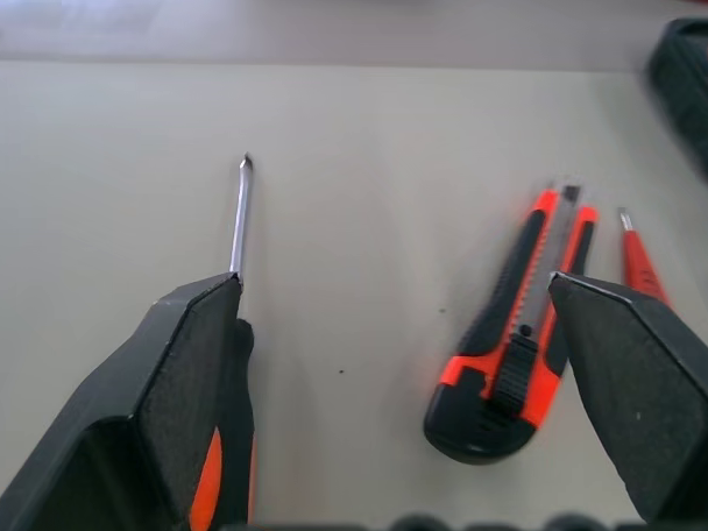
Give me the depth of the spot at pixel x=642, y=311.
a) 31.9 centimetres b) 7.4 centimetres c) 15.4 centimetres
b) 7.4 centimetres

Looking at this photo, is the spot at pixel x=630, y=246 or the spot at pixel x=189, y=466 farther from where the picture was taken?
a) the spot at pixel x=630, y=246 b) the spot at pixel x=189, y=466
a) the spot at pixel x=630, y=246

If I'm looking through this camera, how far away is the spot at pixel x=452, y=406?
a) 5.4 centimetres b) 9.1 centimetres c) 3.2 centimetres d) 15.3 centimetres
d) 15.3 centimetres

